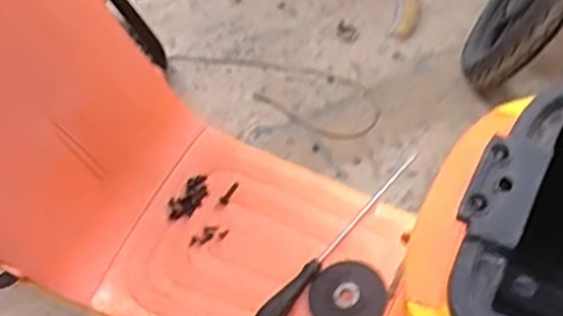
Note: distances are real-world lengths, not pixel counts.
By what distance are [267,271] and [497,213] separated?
15.89 inches

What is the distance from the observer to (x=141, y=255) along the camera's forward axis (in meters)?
0.85

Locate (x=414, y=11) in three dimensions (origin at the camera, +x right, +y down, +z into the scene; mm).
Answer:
(297, -324, 1571)

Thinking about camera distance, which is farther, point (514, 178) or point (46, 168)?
point (46, 168)

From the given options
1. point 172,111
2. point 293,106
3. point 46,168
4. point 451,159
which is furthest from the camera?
point 293,106

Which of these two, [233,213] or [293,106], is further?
[293,106]

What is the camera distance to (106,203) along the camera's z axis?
860 mm

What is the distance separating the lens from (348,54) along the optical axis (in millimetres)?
1494

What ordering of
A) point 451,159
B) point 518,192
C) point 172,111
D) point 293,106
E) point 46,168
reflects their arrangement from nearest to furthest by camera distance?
point 518,192 < point 451,159 < point 46,168 < point 172,111 < point 293,106

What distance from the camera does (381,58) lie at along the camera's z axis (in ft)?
4.89

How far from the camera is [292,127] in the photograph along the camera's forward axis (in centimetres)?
136.3

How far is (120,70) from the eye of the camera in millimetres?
859

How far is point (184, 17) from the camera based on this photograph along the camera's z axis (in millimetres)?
1575

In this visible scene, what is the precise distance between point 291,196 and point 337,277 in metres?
0.13

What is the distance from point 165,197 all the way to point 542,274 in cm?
45.5

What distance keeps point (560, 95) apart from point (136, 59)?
529 millimetres

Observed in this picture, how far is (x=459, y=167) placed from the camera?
526 millimetres

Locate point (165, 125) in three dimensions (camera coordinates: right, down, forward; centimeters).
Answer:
(-14.4, -4.0, 91.3)

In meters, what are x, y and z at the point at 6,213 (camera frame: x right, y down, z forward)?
(-0.283, 0.060, 0.764)

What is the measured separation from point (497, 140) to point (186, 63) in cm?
105.2

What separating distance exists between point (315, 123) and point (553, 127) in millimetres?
879

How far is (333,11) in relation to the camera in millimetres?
1583

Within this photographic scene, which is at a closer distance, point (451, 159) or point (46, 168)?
point (451, 159)
